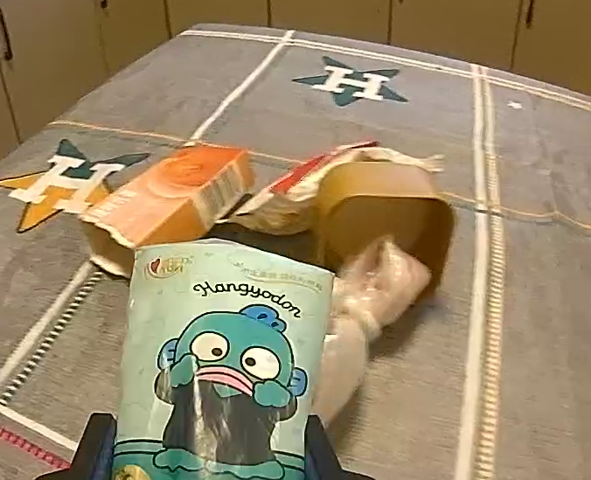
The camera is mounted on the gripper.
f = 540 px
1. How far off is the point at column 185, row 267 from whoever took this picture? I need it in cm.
12.4 cm.
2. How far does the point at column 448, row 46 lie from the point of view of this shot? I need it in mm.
1440 mm.
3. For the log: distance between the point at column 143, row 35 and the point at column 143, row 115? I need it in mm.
1298 mm.
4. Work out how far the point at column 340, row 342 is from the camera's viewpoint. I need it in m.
0.200 m.
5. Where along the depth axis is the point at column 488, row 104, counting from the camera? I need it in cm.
47.0 cm.
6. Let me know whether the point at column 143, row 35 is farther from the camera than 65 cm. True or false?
True.
